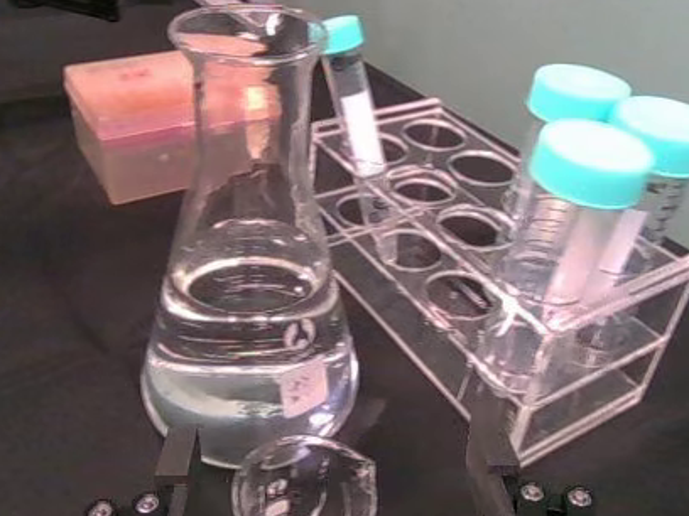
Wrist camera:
Question: Checking: how far is pixel (281, 213) from pixel (504, 2)?
A. 47cm
B. 79cm
Answer: B. 79cm

Question: As seen in the photo, which lies farther from the camera: pixel (424, 464) or pixel (504, 2)?
A. pixel (504, 2)
B. pixel (424, 464)
Answer: A. pixel (504, 2)

Question: Give an estimate of the distance between pixel (225, 309) and pixel (450, 370).
A. 21cm
B. 38cm
C. 12cm
D. 7cm
Answer: C. 12cm

Question: What's the depth of pixel (368, 326) in this frame?
A. 44cm
B. 31cm
Answer: B. 31cm

Question: Which of pixel (407, 255) and pixel (225, 309) is at the greater distance from the camera?
A. pixel (407, 255)
B. pixel (225, 309)
Answer: A. pixel (407, 255)

Question: Distance, pixel (368, 326) to pixel (424, 464)?
A. 16cm
B. 3cm
C. 7cm
D. 2cm
Answer: C. 7cm

Question: How far off is pixel (450, 370) from whoever took this picture?
A. 14cm
B. 20cm
C. 29cm
D. 43cm
Answer: C. 29cm

Question: Depth of pixel (281, 213) from the viewer?
A. 45cm
B. 10cm
C. 5cm
D. 21cm
Answer: D. 21cm

